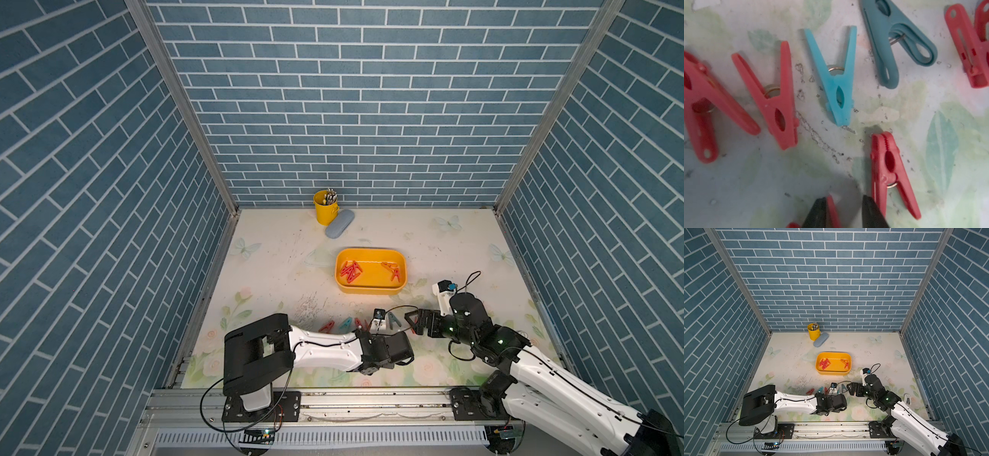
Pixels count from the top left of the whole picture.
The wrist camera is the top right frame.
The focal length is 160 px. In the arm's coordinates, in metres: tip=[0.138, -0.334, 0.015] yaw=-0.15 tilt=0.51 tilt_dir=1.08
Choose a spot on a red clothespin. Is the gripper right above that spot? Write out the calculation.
Red clothespin: at (836, 223)
Spot straight below the gripper: (843, 196)
Error right in the picture ≈ -0.005 m
Error up in the picture ≈ -0.014 m
Picture right, in the arm's axes = (cos(yaw), sin(yaw)) = (cos(-0.15), sin(-0.15)) = (0.989, -0.149)
Picture up, in the arm's axes = (-sin(yaw), cos(yaw)) = (0.149, 0.989)
Move = error right × picture right + error up × picture up = -0.005 × (0.989, -0.149) + (-0.014) × (0.149, 0.989) = (-0.007, -0.013) m
New position = tip + move = (0.138, -0.334) + (-0.007, -0.013) = (0.131, -0.347) m
Distance to move = √((-0.007)² + (-0.013)²) = 0.015 m
Lined up (within 0.02 m)? 0.015 < 0.02, so yes
